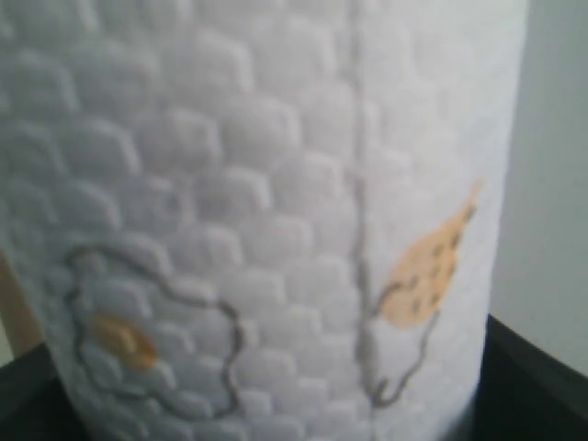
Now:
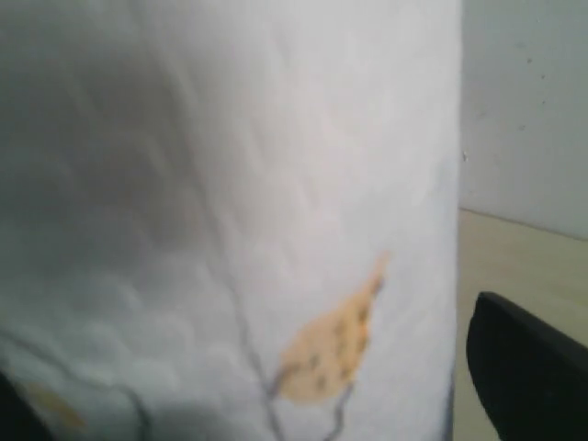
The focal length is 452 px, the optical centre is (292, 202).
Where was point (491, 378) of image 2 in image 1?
on the gripper
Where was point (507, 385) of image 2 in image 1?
on the gripper
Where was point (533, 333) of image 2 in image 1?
on the gripper
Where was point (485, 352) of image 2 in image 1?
on the gripper
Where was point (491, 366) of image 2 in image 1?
on the gripper
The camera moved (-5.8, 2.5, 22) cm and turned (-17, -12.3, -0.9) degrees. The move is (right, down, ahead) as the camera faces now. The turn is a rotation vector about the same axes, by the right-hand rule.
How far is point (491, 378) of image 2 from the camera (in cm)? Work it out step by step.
In image 1: it moves with the camera, so can't triangulate
Depth ≈ 10.9 cm
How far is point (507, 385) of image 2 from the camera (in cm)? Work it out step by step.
In image 1: it moves with the camera, so can't triangulate
Depth ≈ 10.3 cm
